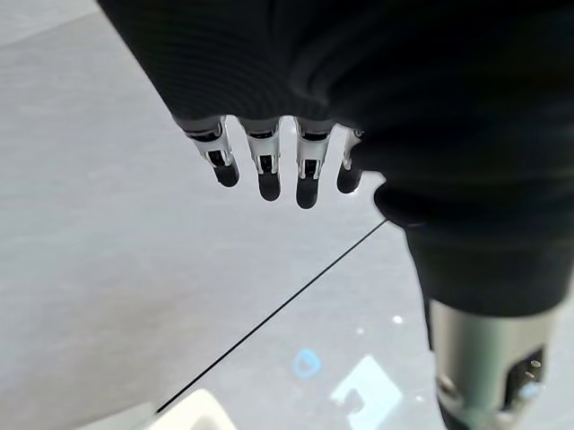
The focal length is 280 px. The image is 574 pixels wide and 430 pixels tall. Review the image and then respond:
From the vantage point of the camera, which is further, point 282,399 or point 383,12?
point 282,399

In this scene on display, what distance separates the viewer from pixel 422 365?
21.76 inches

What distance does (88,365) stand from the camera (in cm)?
46.4

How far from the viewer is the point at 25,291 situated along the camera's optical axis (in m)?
0.488

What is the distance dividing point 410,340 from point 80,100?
899 mm

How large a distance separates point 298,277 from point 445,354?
1.514 feet

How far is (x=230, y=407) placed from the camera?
0.480 m

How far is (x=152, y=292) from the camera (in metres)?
0.524

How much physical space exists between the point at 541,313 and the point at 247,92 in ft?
0.381

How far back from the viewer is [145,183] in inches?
23.63

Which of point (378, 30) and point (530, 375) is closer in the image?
point (378, 30)

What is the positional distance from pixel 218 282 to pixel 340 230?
0.280 metres

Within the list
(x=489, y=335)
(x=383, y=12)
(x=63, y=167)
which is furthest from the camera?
(x=63, y=167)

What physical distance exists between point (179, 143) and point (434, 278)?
0.662 metres

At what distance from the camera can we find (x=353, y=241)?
61.6 cm

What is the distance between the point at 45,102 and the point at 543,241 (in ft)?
2.919

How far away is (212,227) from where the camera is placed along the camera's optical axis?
0.585 metres

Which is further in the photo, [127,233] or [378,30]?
[127,233]

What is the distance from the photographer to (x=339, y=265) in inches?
23.41

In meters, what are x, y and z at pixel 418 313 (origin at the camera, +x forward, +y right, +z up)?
(0.589, 0.261, -0.173)

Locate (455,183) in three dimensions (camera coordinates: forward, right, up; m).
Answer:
(0.059, 0.034, 0.010)

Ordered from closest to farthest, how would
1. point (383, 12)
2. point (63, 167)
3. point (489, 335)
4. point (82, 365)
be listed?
point (383, 12)
point (489, 335)
point (82, 365)
point (63, 167)

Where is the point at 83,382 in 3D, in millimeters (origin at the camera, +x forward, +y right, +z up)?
(455, -339, -245)
